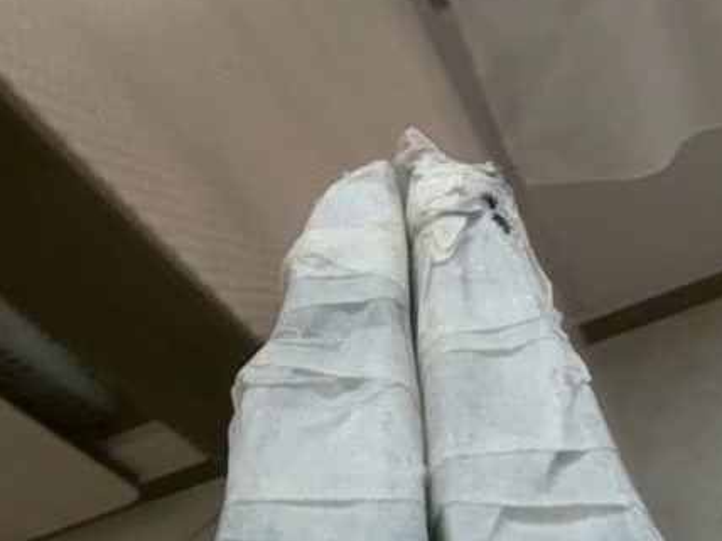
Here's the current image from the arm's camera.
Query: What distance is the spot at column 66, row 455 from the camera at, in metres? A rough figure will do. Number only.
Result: 0.91
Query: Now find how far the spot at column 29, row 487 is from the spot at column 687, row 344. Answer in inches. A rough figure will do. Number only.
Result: 23
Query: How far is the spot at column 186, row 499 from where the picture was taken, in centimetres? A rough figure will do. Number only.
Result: 104
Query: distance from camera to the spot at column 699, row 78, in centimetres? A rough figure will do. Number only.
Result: 69
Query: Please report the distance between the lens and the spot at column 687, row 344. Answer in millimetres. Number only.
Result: 917
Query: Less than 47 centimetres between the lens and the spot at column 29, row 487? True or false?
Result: false
